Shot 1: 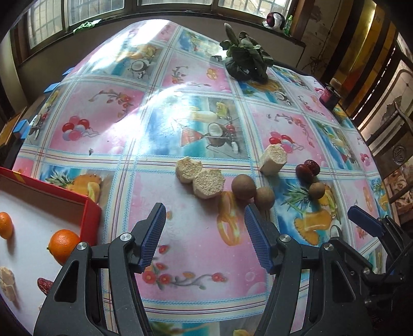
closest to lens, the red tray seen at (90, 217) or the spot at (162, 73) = red tray seen at (90, 217)
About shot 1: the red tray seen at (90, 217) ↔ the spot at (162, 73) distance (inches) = 10.3
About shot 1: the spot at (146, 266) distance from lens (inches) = 2.7
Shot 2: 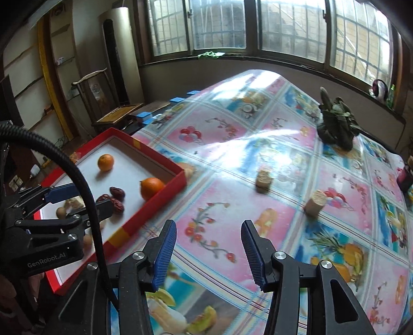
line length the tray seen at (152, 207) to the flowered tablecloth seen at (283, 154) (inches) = 9.7
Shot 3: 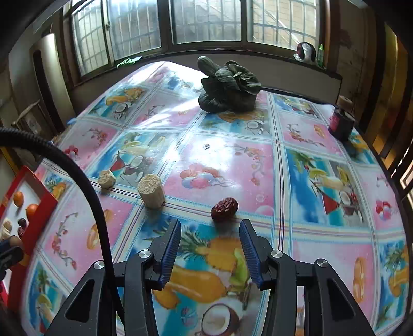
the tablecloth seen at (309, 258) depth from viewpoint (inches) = 4.7
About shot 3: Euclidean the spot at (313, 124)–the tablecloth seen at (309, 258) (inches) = 11.7
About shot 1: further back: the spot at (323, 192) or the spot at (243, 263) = spot at (323, 192)
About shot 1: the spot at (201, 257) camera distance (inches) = 4.8
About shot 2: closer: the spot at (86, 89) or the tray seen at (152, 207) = tray seen at (152, 207)
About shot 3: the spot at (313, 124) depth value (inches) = 11.2
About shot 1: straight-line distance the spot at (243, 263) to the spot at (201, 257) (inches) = 1.5
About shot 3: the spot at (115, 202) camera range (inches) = 6.8
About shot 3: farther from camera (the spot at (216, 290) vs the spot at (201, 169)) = spot at (201, 169)
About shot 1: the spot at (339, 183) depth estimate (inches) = 7.5
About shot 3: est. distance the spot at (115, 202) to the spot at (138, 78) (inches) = 15.1
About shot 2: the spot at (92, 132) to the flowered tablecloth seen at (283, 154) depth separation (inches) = 51.6
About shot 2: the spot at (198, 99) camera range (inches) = 15.6
